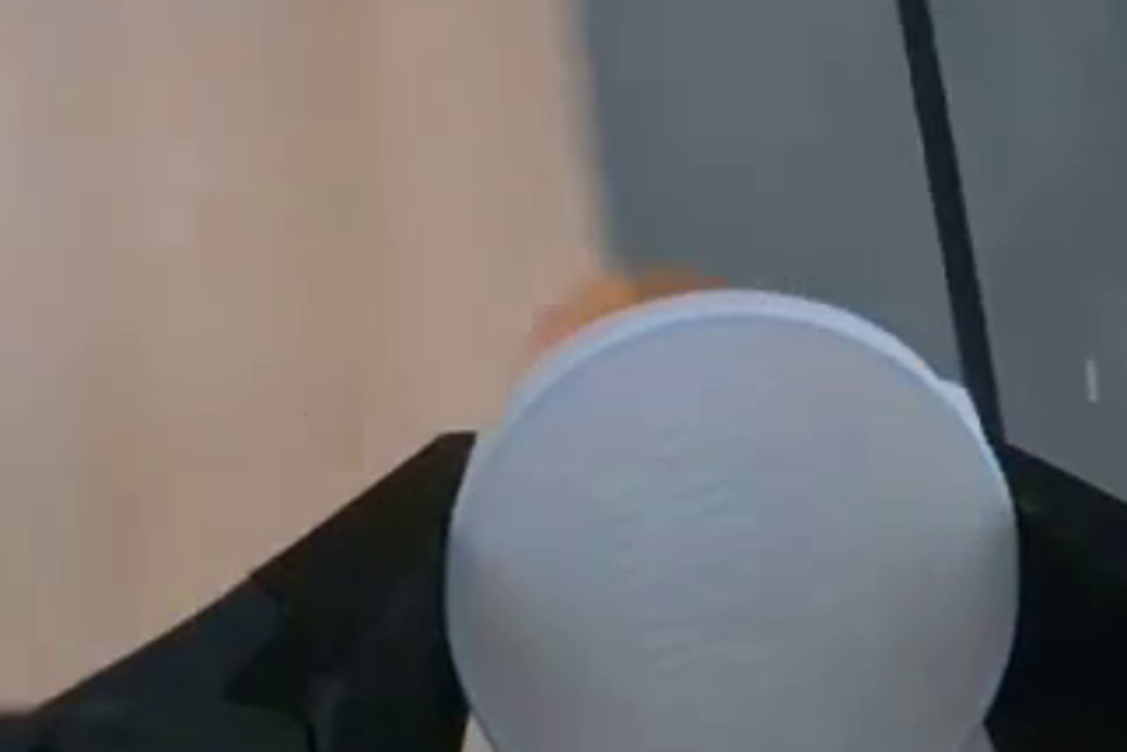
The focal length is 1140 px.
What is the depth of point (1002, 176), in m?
2.063
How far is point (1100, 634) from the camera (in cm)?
7.7
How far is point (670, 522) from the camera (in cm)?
8.6
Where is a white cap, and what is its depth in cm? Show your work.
Position in the image: (733, 540)
Endpoints: (449, 577), (1013, 577)
Apparent span = 1013 - 449 = 564 px
Real span ~ 4.3 cm
Distance = focal length * real span / apparent span = 1140 * 4.3 / 564 = 8.7 cm
